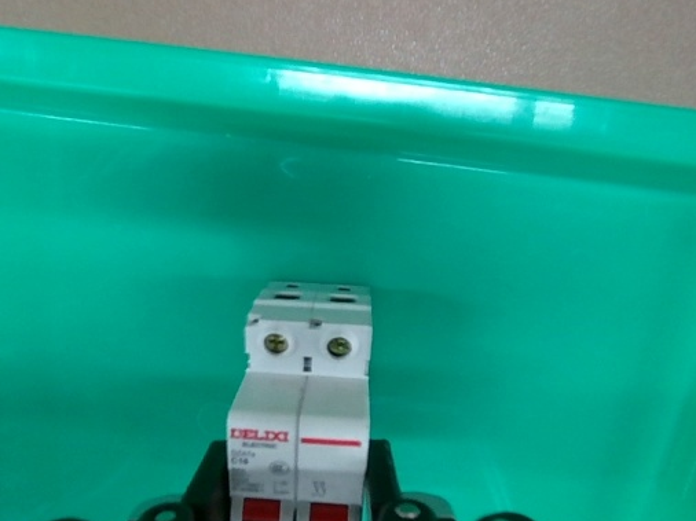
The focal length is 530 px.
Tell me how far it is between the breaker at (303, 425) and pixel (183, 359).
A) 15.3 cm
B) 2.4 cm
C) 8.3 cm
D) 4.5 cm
C

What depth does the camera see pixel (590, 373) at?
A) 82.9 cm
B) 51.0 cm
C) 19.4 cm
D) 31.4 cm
C

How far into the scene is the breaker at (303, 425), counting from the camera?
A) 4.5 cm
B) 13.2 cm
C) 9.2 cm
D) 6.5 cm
B

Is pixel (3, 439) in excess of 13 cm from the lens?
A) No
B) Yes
B

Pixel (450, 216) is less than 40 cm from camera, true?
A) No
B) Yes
B

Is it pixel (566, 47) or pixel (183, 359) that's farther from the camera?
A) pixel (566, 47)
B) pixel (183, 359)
B

